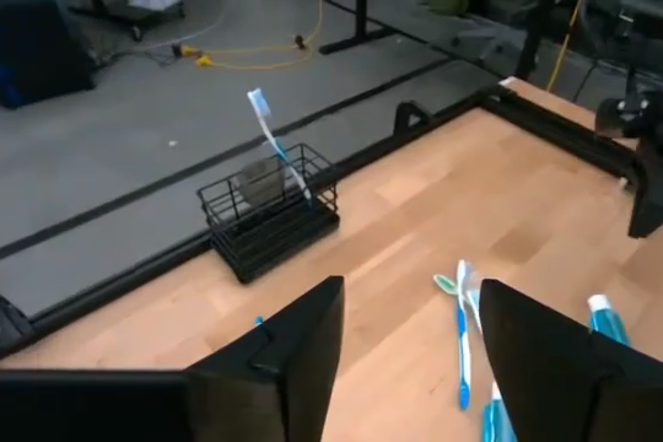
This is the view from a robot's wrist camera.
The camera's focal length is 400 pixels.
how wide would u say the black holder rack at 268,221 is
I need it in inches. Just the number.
4.9
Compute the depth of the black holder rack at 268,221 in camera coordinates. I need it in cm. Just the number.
52.4
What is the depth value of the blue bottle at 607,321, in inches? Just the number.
18.0
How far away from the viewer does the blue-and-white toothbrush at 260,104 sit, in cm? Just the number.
44.8
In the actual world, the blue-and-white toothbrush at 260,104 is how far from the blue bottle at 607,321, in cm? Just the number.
46.8
